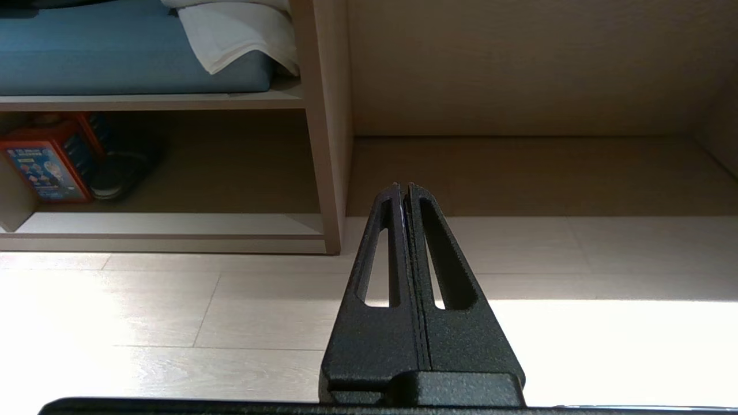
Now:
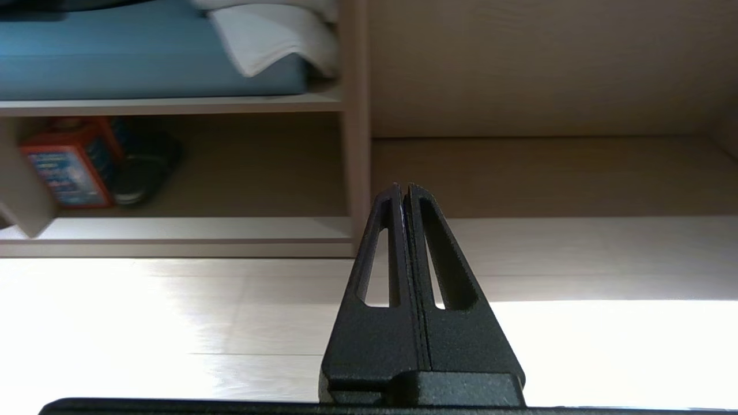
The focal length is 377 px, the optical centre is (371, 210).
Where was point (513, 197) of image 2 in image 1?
[490, 196]
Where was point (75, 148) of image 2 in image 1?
[51, 144]
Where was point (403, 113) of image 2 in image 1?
[384, 111]
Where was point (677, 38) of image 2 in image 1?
[654, 39]
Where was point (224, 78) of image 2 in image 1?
[189, 75]
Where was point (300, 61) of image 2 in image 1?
[263, 58]
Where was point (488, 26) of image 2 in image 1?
[465, 25]
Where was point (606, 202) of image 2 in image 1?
[582, 202]
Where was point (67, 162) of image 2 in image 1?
[43, 158]
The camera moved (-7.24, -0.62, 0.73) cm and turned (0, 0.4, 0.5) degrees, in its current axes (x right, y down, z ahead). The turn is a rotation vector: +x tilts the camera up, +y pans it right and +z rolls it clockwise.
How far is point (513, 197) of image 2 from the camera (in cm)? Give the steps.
In image 1: (490, 196)
Lens distortion: small
Without the rotation = (490, 196) rotated by (0, -0.4, -0.5) degrees = (487, 195)
Shift in x = 487 − 513 = -26 px
Pixels from centre = 487 − 371 = 116 px
Depth = (focal length × move right − pixels from centre × move ahead) ÷ shift = (377 × (-7.24) − 116 × 0.73) ÷ (-26) = (-2729.48 − 84.68) ÷ (-26) = -2814.16 ÷ (-26) = 108.2 cm
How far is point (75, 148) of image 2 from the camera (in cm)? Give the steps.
In image 1: (51, 144)
Lens distortion: small
Without the rotation = (51, 144) rotated by (0, -0.4, -0.5) degrees = (46, 146)
Shift in x = 46 − 75 = -29 px
Pixels from centre = 46 − 371 = -325 px
Depth = (focal length × move right − pixels from centre × move ahead) ÷ shift = (377 × (-7.24) − (-325) × 0.73) ÷ (-29) = (-2729.48 − (-237.25)) ÷ (-29) = -2492.23 ÷ (-29) = 85.9 cm
